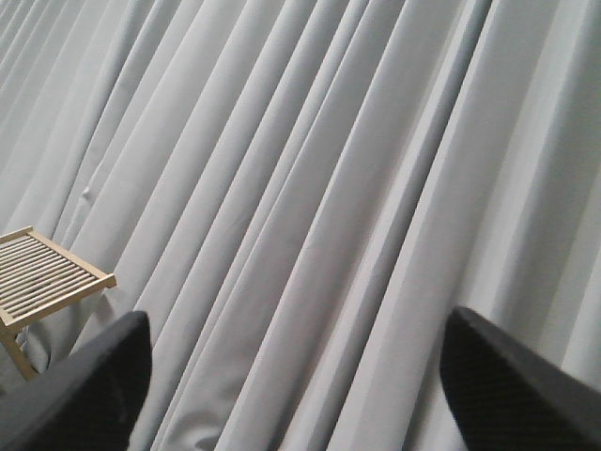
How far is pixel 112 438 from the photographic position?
0.092m

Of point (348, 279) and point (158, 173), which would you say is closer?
point (348, 279)

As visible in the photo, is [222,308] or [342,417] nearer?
[342,417]

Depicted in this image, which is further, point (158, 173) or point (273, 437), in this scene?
point (158, 173)

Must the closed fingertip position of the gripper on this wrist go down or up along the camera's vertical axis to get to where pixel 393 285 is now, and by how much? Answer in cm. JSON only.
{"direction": "down", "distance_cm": 6.7}

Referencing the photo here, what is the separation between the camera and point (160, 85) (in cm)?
109.1

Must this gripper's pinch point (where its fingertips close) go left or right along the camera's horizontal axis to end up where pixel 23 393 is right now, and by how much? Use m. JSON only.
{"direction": "left", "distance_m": 0.047}

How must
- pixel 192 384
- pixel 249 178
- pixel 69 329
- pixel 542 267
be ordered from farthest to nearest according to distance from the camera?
pixel 69 329 → pixel 249 178 → pixel 192 384 → pixel 542 267

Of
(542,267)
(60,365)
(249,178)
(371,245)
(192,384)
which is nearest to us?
(60,365)

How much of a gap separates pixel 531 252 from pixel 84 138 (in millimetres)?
1124

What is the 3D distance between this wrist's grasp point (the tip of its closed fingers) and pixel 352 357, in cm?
58.4

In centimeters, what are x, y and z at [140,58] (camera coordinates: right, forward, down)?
(-42.5, 120.2, -40.7)

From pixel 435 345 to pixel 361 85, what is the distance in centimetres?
44.1

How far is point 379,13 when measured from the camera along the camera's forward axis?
2.586ft

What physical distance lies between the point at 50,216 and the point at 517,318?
115.2 cm

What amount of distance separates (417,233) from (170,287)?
0.506 m

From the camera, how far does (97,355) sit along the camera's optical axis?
0.089 m

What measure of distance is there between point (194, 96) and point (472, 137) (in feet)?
2.160

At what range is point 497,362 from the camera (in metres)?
0.090

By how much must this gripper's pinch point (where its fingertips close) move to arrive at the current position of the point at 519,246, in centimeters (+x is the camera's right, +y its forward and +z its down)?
(27.4, 47.3, 0.8)

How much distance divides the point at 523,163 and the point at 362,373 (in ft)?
1.183

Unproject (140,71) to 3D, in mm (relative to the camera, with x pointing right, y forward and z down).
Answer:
(-430, 1216, -377)

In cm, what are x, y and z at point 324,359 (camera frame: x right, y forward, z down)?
(3.1, 70.0, 21.8)

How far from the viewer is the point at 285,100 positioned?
2.851 ft

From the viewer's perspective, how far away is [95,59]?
1316 mm

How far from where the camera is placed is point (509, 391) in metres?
0.086

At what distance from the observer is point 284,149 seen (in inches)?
33.78
